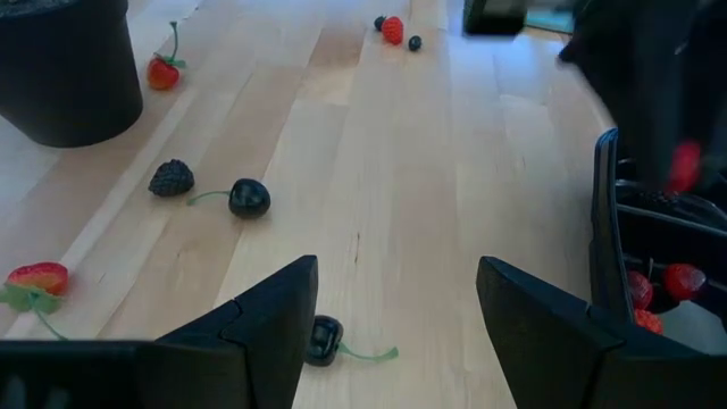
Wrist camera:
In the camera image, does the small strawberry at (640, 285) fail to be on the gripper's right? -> no
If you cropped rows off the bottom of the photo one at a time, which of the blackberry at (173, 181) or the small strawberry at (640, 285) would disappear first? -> the small strawberry
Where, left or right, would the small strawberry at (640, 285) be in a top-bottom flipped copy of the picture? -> right
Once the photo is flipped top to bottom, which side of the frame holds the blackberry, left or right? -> left
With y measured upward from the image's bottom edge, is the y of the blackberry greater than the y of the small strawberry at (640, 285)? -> yes
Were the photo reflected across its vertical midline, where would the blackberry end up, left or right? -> right
